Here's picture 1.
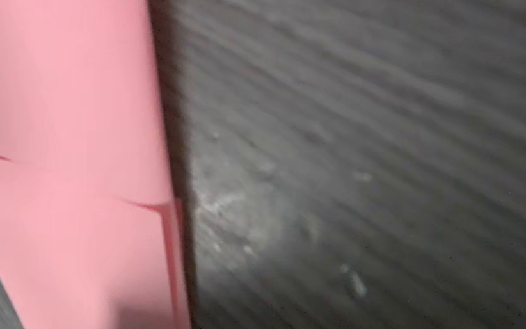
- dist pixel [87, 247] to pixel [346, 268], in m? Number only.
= 0.052
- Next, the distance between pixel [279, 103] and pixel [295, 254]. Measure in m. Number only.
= 0.023
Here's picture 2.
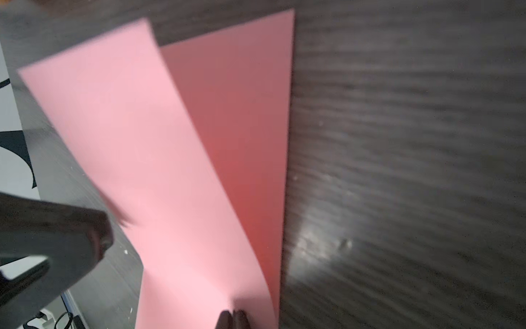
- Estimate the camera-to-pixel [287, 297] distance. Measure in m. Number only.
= 0.074
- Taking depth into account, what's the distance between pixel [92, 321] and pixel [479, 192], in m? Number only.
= 0.439
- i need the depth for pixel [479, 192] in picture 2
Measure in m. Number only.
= 0.045
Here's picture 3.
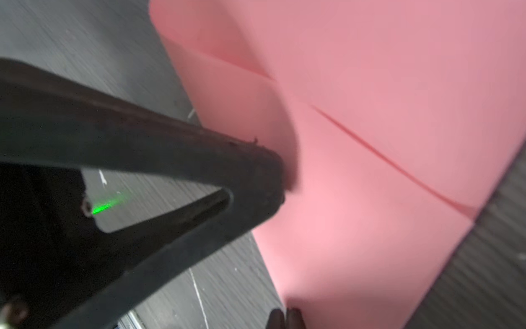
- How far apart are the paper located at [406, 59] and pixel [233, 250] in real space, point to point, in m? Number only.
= 0.091
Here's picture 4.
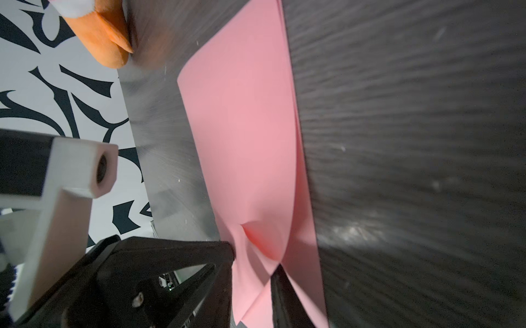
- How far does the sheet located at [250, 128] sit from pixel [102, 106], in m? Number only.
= 0.649
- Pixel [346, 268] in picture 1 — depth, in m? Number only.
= 0.073
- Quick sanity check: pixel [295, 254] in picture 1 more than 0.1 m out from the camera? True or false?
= False.
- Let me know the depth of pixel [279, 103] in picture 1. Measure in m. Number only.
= 0.070
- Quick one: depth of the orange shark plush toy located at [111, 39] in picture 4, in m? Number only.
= 0.245
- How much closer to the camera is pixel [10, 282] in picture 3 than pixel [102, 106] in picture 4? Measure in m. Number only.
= 0.480
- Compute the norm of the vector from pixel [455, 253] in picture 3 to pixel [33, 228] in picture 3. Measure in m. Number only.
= 0.092
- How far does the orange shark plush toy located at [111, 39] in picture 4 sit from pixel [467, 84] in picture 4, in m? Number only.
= 0.342
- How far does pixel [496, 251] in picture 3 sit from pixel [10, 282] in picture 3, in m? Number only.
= 0.097
